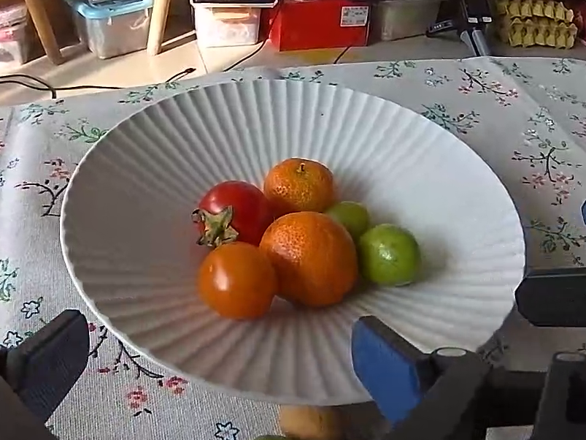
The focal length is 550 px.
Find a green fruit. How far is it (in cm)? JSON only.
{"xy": [388, 253], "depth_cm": 21.7}
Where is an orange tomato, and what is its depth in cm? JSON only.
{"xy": [234, 279], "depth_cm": 20.2}
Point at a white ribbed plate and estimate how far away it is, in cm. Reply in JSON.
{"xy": [133, 253], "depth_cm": 23.2}
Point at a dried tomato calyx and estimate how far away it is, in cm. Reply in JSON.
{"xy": [218, 223], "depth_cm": 23.7}
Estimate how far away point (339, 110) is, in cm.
31.0
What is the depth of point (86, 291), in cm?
19.5
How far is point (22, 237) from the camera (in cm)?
26.8
